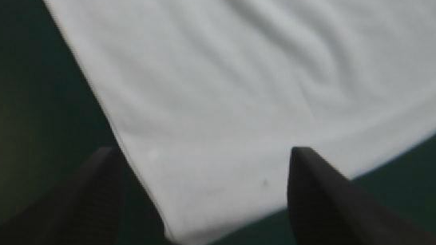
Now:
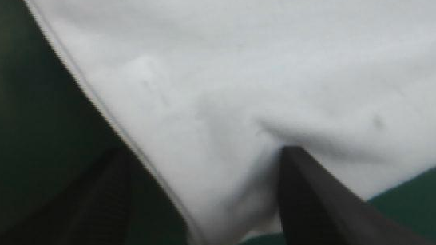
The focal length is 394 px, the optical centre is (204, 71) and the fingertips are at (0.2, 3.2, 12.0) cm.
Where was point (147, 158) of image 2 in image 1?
[151, 194]
